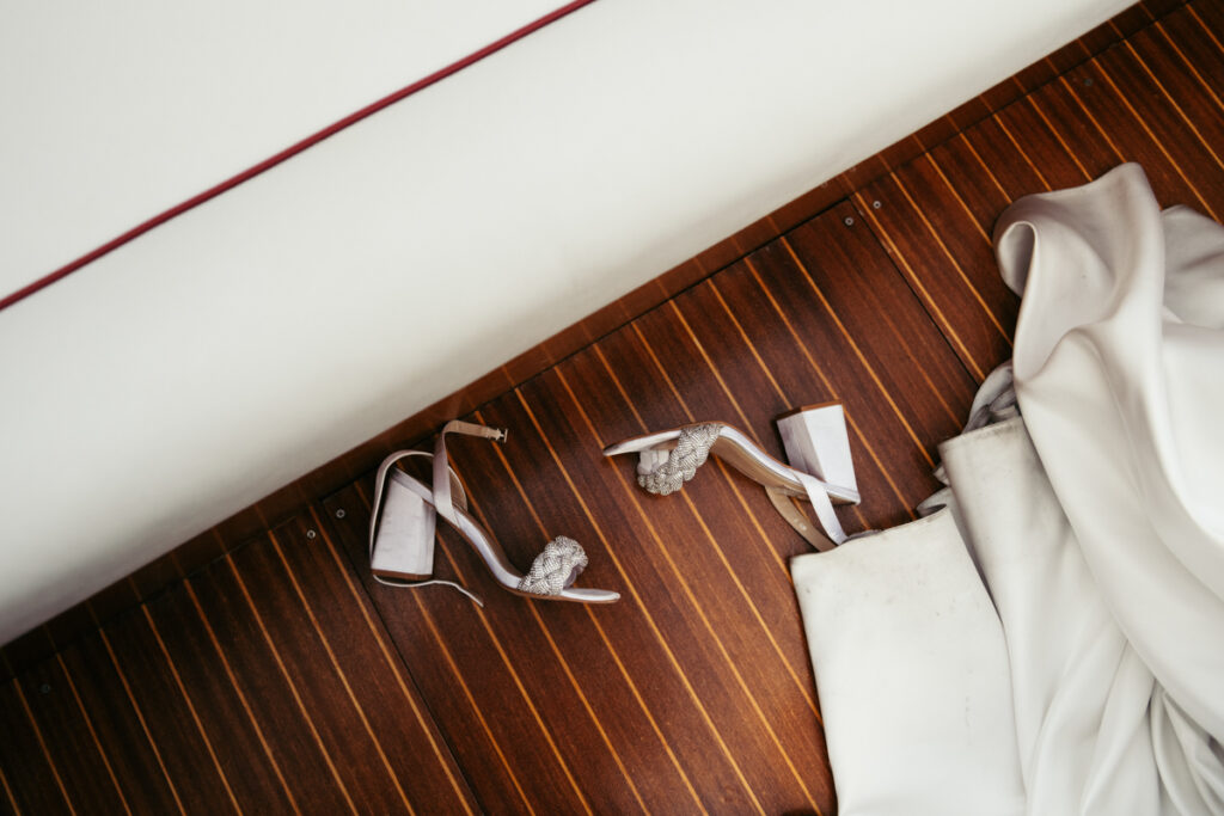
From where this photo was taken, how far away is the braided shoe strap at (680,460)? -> 79.9 cm
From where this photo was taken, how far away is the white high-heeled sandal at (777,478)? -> 81.4 cm
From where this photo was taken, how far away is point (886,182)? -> 92.7 cm
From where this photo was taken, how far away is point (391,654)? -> 81.1 cm
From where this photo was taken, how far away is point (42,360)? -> 50.6 cm
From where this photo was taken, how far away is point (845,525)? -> 85.1 cm
